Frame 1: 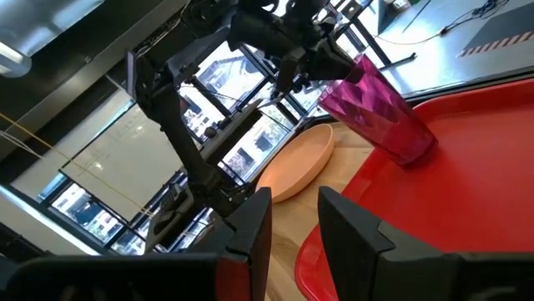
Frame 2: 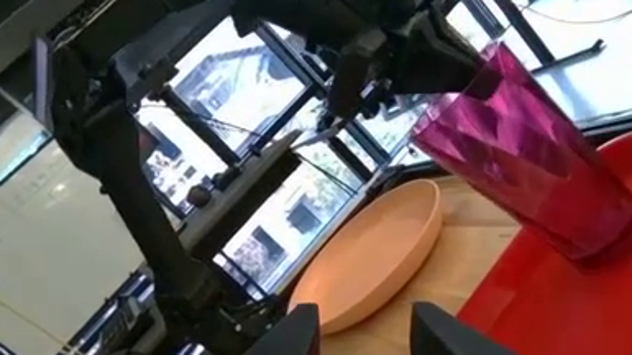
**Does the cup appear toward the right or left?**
right

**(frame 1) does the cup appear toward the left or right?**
right

